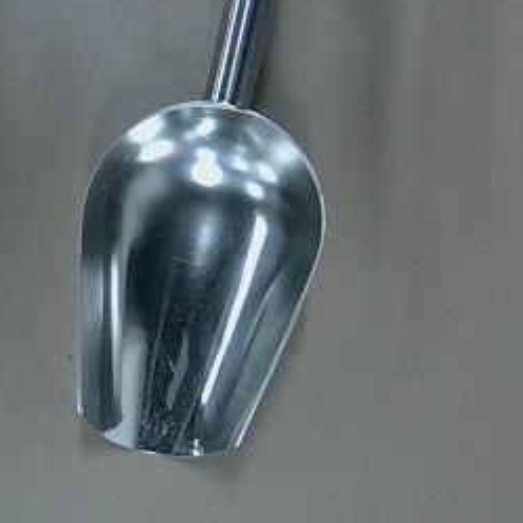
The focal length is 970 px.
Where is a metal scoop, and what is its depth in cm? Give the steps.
Location: (202, 206)
Endpoints: (106, 153), (308, 162)
Span in pixels = sqrt((308 - 106)**2 + (162 - 153)**2) = 202 px
Physical span ~ 8.1 cm
Distance from the camera = focal length * physical span / span in pixels = 970 * 8.1 / 202 = 38.9 cm
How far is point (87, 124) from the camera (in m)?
0.43
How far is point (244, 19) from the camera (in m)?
0.39
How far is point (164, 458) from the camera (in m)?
0.43
